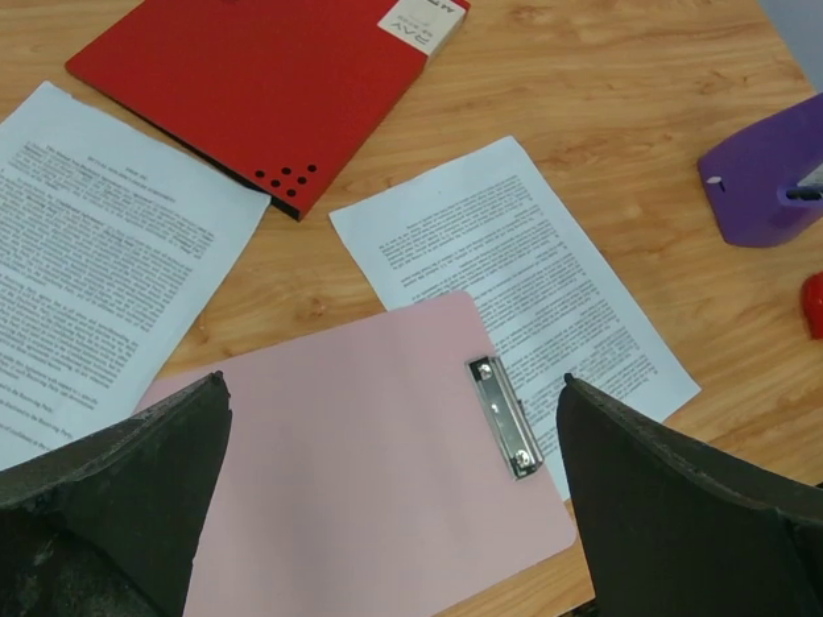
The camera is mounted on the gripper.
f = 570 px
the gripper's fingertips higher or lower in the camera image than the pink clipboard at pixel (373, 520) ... Higher.
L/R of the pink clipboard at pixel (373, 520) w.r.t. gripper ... Left.
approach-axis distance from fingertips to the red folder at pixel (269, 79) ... 39.8cm.
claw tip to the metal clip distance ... 31.8cm.
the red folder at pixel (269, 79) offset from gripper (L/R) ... Left by 11.3cm.
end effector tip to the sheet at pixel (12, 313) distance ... 36.3cm.
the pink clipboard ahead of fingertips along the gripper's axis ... 6.4cm.
